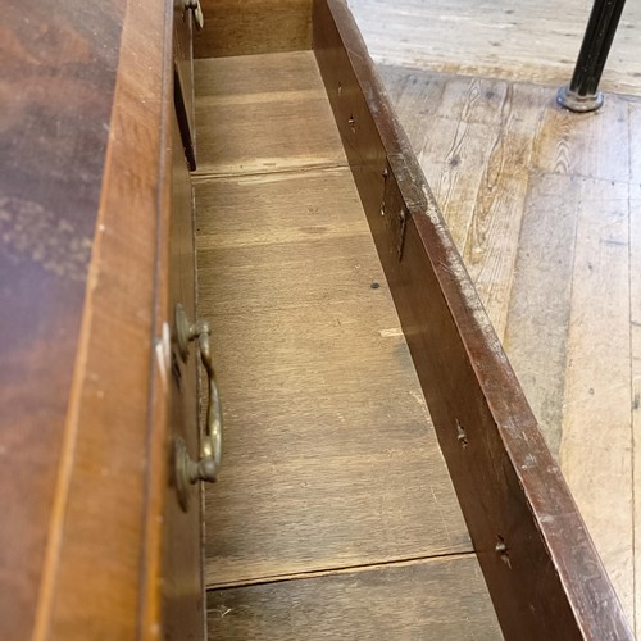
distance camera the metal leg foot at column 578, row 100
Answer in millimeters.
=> 1481 millimeters
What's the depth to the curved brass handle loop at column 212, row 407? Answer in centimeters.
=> 63.4 centimeters
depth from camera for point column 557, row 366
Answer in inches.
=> 43.7 inches
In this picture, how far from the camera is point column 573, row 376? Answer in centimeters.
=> 109.9 centimeters
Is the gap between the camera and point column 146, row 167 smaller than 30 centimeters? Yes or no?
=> no
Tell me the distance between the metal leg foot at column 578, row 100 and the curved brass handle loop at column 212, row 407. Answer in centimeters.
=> 98.9 centimeters
